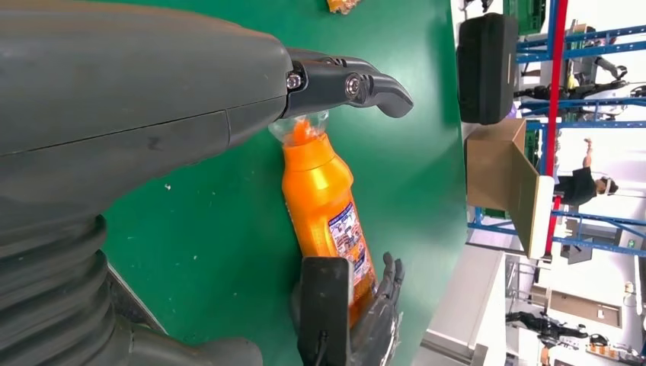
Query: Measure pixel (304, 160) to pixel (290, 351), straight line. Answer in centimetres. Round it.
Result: They're about 26 cm apart.
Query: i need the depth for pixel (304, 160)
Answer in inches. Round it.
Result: Around 13 in.
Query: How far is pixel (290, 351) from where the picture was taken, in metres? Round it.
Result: The camera is 0.43 m from pixel (290, 351).
